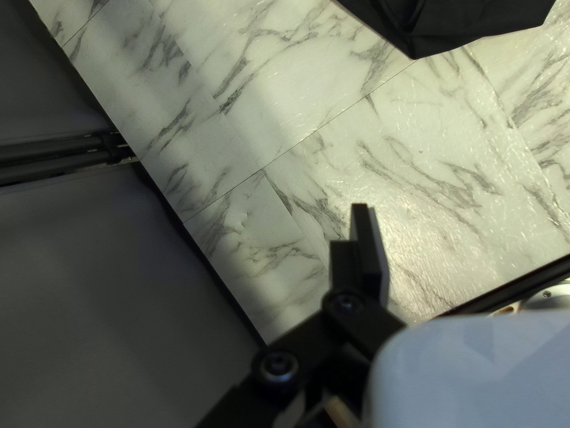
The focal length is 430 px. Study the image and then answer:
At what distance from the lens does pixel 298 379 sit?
0.295ft

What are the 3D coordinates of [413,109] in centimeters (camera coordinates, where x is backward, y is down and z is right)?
(-53.3, -13.1, 16.3)

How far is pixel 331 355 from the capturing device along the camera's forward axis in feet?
0.313

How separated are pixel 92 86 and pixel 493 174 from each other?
577 millimetres

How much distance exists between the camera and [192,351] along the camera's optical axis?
0.576 metres

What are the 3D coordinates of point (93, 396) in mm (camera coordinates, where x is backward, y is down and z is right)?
(-442, 184, -193)

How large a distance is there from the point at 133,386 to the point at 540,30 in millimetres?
608

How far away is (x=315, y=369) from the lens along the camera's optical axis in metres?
0.092

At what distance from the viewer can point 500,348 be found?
0.068 metres

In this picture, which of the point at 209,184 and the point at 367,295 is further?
the point at 209,184

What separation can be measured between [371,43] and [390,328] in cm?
50.5

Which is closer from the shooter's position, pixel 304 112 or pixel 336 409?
pixel 304 112

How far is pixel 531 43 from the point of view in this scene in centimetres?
47.9

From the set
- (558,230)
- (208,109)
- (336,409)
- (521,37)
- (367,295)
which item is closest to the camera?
(367,295)

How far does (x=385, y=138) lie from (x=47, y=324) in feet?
1.438

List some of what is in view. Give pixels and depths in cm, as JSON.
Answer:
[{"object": "t-shirt", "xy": [470, 20], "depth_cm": 46.3}]

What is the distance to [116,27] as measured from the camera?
62.4cm

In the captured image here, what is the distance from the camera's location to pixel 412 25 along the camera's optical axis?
0.471m
